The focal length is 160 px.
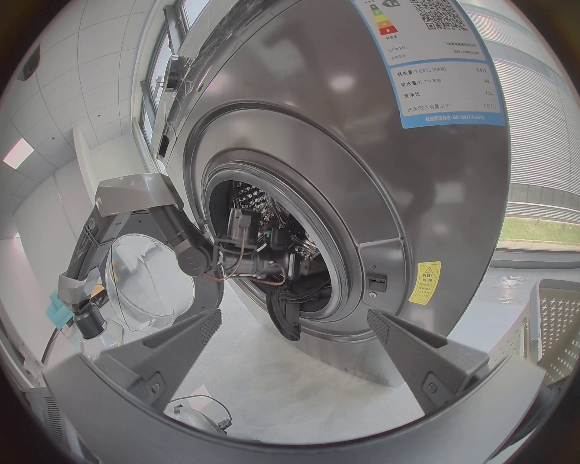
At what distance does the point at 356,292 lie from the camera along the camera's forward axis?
176 mm

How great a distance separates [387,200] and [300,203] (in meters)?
0.078

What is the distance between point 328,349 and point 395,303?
283mm

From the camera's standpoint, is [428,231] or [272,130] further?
[272,130]

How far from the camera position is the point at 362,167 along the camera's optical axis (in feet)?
0.318

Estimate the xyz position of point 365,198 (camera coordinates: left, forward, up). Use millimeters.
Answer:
(-57, 110, 26)

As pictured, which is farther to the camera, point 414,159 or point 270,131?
point 270,131

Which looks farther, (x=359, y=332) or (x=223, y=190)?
(x=223, y=190)

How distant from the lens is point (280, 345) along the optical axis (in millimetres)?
540

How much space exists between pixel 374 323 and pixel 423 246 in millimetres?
66

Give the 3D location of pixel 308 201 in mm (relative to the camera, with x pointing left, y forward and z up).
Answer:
(-17, 148, 30)

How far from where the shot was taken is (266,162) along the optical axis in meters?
0.153

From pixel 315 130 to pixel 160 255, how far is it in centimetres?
44.8

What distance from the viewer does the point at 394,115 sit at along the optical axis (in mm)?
66

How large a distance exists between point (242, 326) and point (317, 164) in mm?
796

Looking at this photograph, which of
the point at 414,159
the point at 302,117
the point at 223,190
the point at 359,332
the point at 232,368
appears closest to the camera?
the point at 414,159

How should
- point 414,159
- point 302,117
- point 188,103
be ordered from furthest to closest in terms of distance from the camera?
point 188,103
point 302,117
point 414,159

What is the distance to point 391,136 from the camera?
7.4 centimetres

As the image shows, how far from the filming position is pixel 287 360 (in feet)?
1.561

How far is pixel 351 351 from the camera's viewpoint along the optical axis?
0.859 ft

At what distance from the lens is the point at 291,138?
0.118 metres

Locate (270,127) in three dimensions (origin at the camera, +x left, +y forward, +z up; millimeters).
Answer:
(18, 122, 92)

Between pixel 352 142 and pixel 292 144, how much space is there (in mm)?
52
